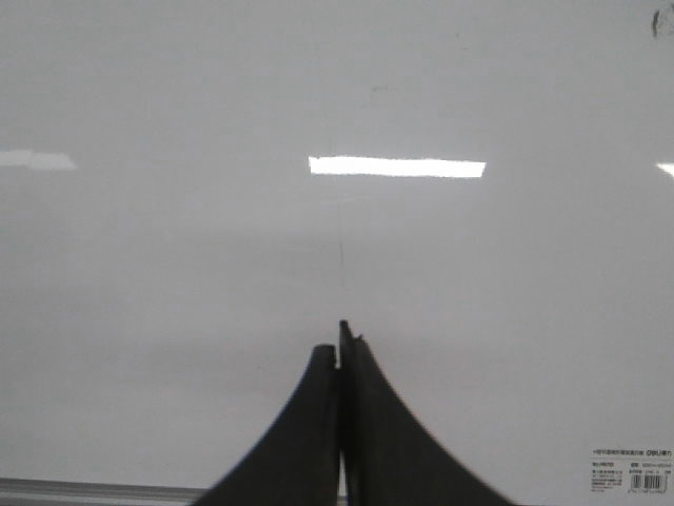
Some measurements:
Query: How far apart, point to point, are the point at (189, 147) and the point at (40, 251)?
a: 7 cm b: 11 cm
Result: b
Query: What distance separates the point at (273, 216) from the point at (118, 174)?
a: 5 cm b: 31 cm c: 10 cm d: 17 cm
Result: c
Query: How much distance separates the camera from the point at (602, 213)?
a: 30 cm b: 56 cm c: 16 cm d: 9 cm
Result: a
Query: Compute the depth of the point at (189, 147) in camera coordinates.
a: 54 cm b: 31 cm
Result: b
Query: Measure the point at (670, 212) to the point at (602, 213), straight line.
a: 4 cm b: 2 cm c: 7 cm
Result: a
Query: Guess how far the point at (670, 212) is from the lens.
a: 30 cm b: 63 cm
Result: a
